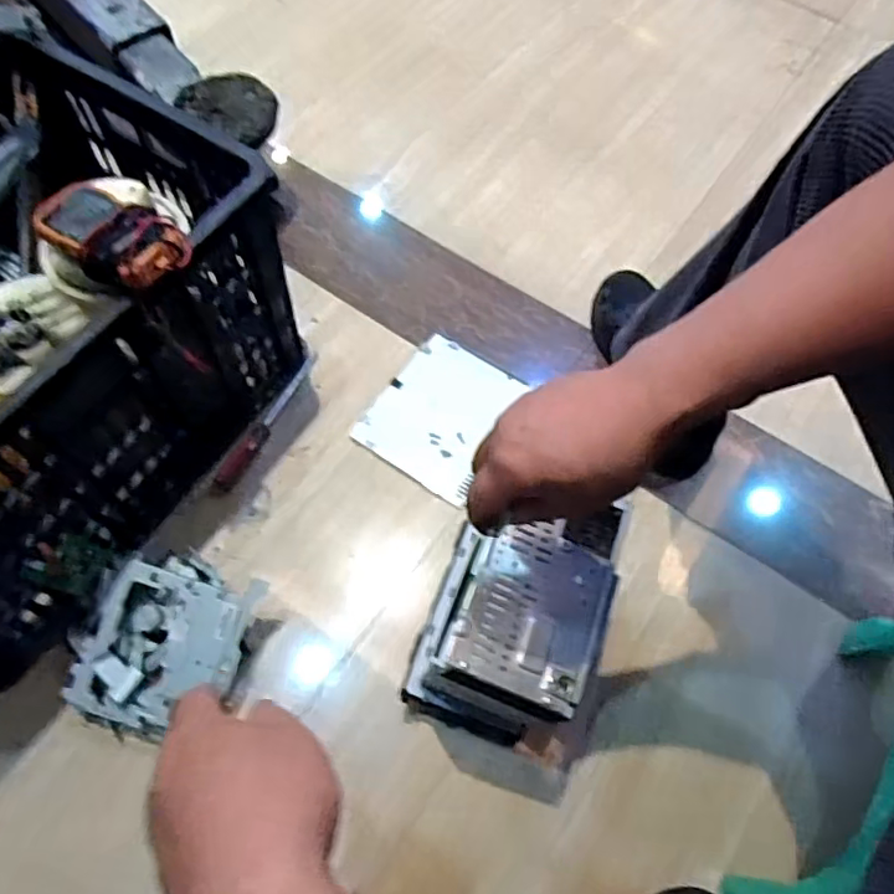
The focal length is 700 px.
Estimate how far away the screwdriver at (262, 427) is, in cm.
80.3
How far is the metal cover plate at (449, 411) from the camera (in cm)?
82.1
